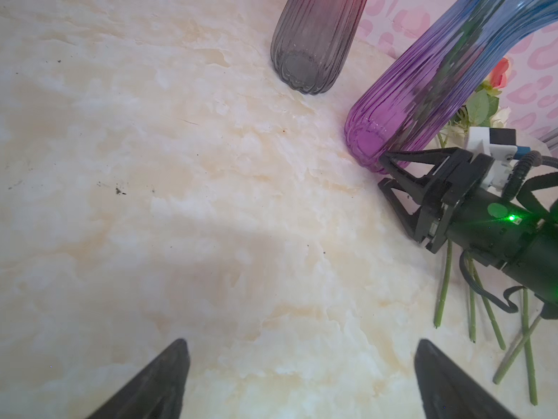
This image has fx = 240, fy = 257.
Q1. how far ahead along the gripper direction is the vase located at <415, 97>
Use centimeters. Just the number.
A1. 24.0

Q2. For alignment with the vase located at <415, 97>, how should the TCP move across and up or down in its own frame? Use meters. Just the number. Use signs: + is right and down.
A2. 0.136, -0.077

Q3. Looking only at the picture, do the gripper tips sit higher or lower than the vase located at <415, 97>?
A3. lower

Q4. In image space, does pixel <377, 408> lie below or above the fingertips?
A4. below

